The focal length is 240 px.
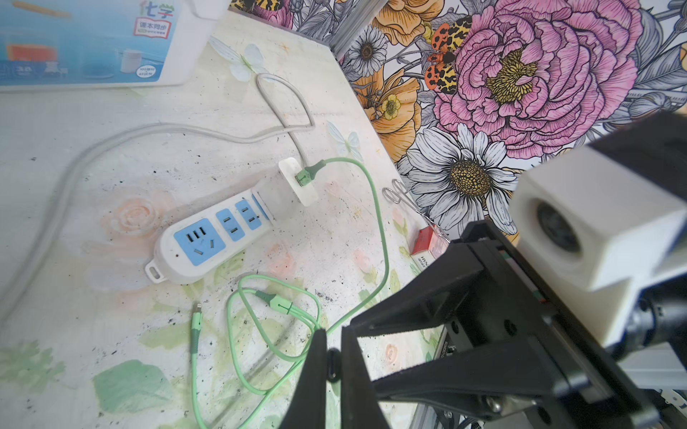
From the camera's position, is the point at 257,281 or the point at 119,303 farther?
the point at 257,281

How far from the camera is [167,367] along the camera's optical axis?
7.75 inches

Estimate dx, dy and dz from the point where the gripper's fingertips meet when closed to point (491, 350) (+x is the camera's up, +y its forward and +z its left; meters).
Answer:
(-0.010, 0.014, -0.070)

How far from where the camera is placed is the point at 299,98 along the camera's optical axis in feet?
1.61

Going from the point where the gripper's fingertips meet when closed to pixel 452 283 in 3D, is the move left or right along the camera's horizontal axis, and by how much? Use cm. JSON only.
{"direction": "right", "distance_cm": 6.4}

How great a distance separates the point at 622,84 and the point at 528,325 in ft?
2.07

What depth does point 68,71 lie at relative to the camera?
0.685ft

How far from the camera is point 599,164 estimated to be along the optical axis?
7.6 cm

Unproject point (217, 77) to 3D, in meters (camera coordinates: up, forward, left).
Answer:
(0.184, 0.363, 0.179)

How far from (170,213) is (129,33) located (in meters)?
0.15

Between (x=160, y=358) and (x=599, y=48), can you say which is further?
(x=599, y=48)

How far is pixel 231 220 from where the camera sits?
0.863 ft

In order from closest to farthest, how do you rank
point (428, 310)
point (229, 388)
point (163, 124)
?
point (428, 310), point (229, 388), point (163, 124)

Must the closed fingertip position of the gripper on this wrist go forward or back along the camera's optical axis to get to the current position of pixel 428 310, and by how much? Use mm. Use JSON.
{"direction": "forward", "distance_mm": 61}

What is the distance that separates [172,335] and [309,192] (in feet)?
0.58

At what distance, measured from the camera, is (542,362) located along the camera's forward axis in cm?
10.1

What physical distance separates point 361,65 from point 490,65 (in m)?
0.35

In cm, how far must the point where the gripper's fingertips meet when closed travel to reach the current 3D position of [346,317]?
25.8

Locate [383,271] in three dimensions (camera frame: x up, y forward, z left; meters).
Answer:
(-0.111, 0.443, -0.086)

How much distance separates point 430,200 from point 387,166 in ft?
0.61

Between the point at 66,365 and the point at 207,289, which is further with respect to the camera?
the point at 207,289

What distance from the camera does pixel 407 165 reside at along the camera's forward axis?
72.6 cm

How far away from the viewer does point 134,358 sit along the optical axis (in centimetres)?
18.6

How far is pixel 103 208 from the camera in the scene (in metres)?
0.21

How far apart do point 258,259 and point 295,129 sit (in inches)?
9.29

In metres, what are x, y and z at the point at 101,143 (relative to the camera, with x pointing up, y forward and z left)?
(0.057, 0.227, 0.222)

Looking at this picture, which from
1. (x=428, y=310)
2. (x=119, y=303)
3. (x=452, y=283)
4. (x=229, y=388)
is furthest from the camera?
(x=229, y=388)
